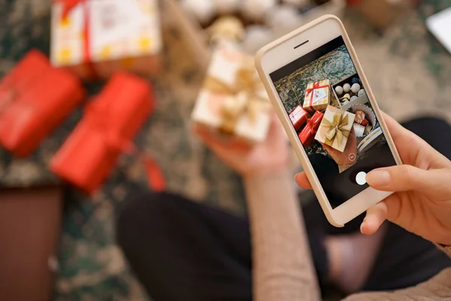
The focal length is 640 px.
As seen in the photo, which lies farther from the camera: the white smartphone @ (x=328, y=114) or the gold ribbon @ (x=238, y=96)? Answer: The gold ribbon.
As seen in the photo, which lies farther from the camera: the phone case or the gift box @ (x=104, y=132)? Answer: The gift box.
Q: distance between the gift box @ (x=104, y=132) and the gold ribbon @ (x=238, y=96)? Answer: 200 mm.
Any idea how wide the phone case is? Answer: 70 mm.
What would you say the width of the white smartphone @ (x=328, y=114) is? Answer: 68 mm.
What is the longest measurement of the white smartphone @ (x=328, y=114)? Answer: 140 mm.
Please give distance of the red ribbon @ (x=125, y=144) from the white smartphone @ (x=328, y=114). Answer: 371 mm.
